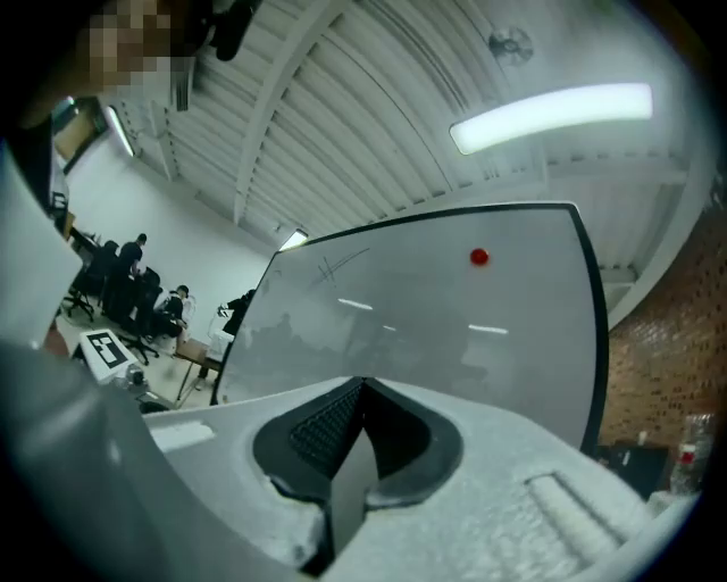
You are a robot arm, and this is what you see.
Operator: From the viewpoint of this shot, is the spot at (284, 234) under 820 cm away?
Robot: yes
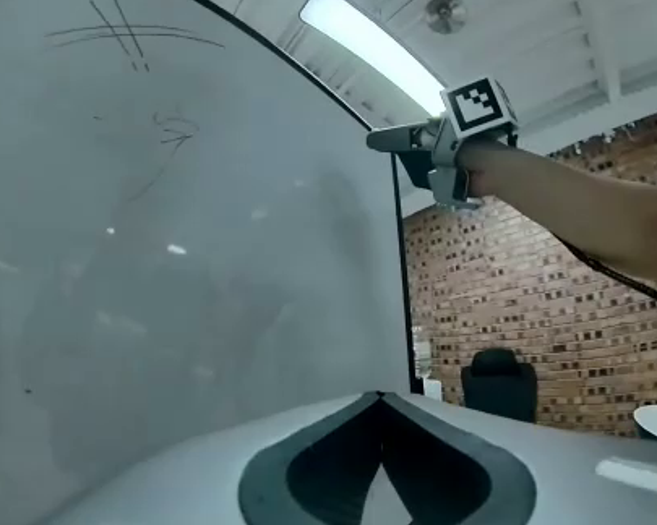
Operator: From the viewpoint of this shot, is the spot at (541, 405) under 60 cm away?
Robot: no
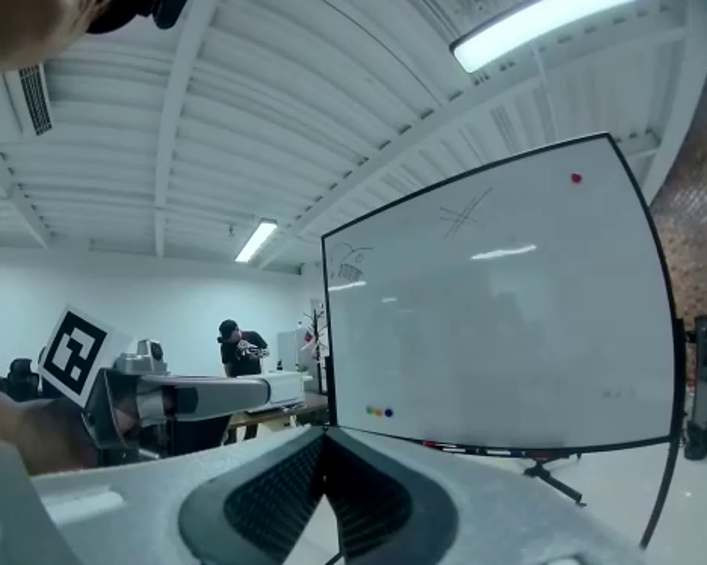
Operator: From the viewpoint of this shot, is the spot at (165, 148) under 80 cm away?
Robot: no
